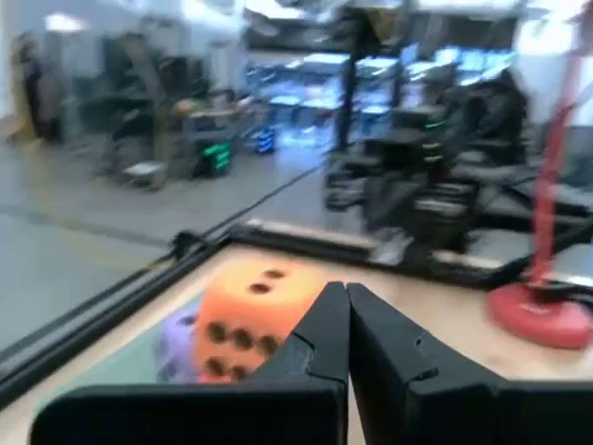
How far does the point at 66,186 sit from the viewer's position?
13.411 ft

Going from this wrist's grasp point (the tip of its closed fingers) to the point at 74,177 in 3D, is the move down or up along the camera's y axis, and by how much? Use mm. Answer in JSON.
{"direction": "up", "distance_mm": 512}

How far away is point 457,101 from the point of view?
0.712m

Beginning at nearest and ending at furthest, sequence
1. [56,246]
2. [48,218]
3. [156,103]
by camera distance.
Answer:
[56,246]
[48,218]
[156,103]

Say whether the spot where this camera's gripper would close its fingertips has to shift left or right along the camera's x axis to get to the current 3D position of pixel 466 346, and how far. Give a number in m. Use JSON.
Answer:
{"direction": "right", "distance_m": 0.214}

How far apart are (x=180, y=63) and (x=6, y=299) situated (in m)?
3.554

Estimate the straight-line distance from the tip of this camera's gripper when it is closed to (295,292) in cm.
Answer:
17.2

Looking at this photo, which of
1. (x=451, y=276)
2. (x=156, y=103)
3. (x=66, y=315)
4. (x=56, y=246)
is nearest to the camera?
(x=451, y=276)

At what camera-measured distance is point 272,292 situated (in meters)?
0.275

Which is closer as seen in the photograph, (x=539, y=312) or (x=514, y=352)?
(x=514, y=352)

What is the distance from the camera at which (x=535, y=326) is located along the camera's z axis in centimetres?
54.4

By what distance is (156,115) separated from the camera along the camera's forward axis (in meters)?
4.677

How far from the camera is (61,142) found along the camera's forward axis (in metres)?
4.753

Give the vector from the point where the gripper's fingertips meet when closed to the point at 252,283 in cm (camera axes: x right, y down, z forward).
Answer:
(-4.4, 2.3, 17.5)

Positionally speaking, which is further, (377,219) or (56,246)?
(56,246)

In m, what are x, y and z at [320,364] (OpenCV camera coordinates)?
(0.004, 0.022, 0.063)

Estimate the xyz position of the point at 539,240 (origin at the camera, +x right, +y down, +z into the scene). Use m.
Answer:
(0.376, 0.028, 0.606)

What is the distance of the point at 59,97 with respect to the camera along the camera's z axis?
462.4 centimetres

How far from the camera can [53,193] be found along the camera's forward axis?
3.832m

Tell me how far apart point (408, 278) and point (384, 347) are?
0.674 metres

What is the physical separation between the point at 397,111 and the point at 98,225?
3.081m

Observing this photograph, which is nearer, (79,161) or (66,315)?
(66,315)

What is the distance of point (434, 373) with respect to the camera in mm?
59

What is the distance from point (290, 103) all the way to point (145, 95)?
171.8 cm

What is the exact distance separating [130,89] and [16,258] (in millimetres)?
2745

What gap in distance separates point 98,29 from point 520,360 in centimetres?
529.6

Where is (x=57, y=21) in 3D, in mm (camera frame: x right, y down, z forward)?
(-2607, -2190, 4418)
